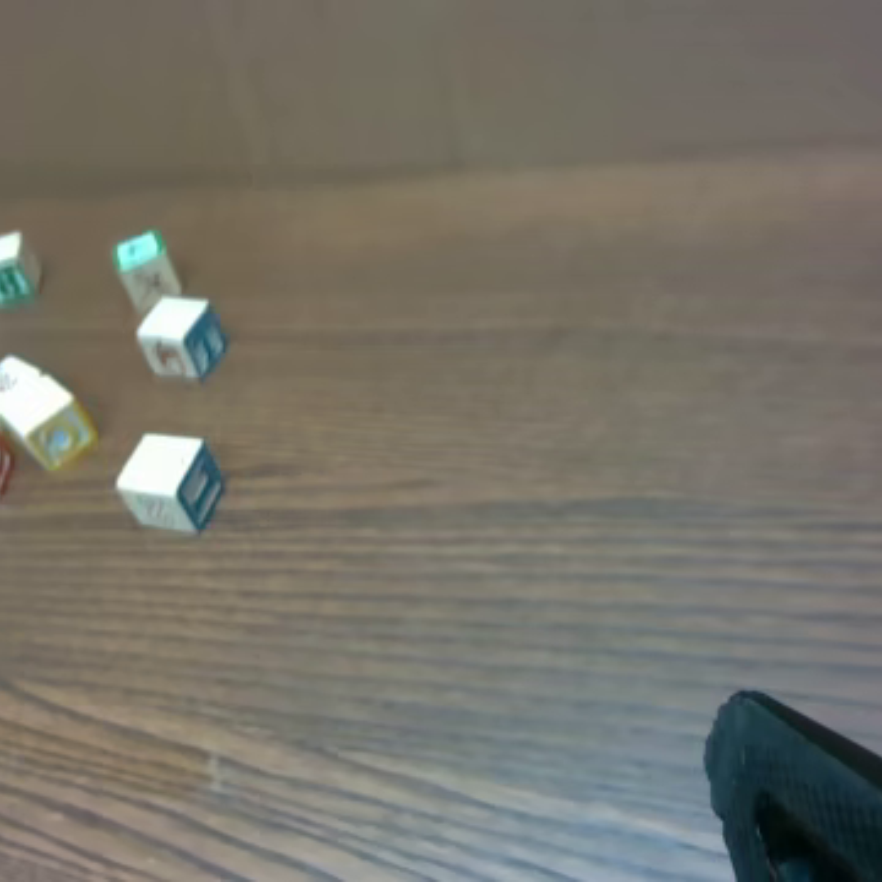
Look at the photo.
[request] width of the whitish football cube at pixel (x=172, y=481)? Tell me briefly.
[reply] Around 43 mm across.
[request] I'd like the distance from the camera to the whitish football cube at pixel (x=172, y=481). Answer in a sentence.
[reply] Its depth is about 330 mm.
